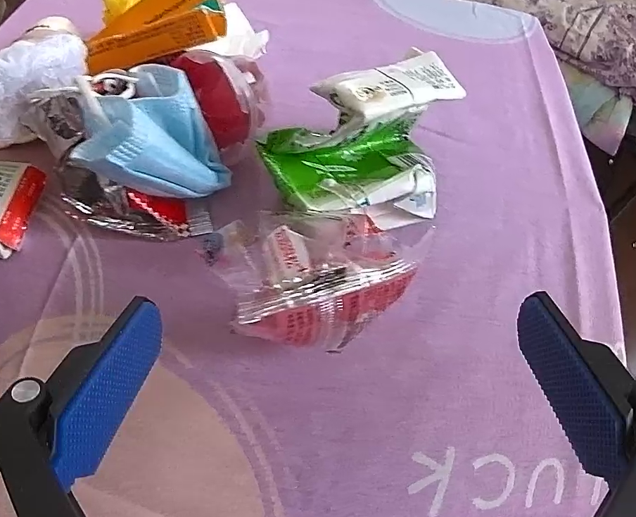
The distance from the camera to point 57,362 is 6.2 inches.
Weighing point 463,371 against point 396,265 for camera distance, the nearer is point 396,265.
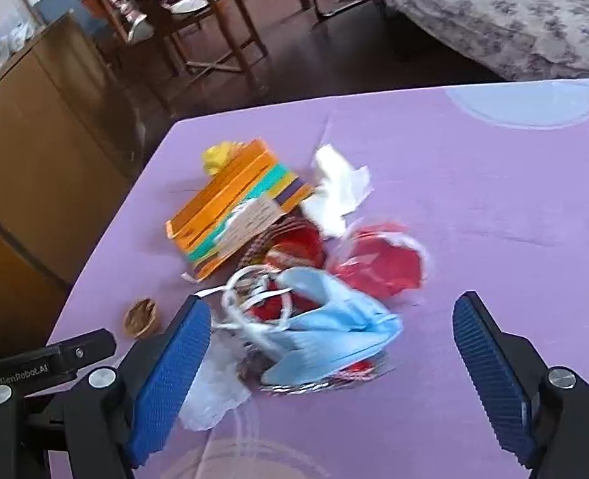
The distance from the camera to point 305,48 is 61.6 inches.
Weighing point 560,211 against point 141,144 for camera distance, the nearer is point 560,211.
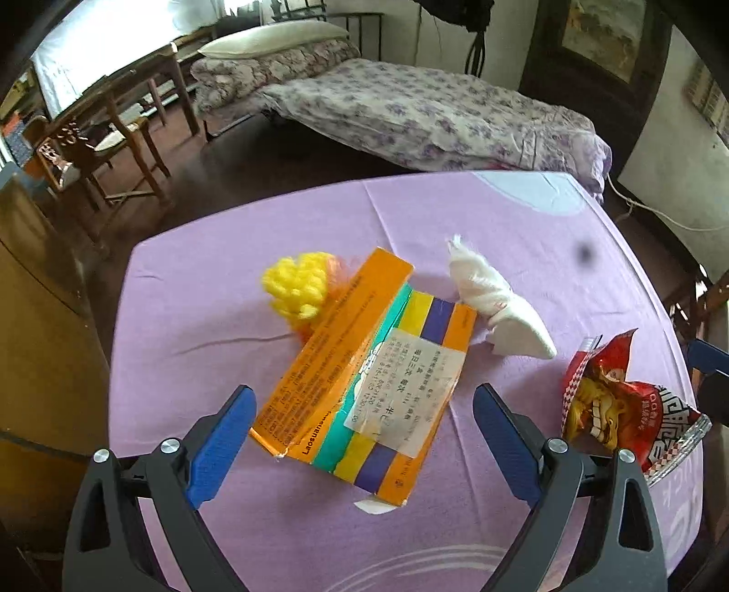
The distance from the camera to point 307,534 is 3.9 inches.
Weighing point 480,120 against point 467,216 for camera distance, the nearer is point 467,216.
